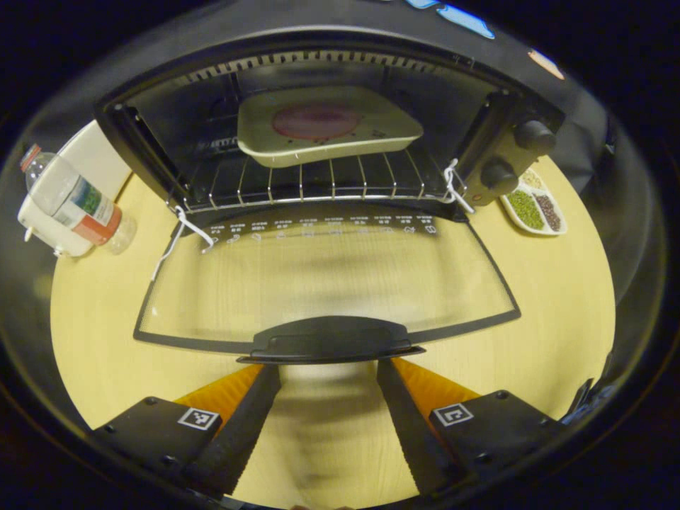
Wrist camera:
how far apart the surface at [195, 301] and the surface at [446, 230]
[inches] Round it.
10
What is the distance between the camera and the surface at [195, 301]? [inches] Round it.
7
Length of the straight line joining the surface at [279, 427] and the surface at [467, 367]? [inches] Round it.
7
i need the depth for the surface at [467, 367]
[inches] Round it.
6
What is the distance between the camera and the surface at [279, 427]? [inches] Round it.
5
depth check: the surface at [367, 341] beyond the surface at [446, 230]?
No
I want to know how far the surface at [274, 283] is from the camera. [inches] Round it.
8
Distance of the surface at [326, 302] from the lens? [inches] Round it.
7
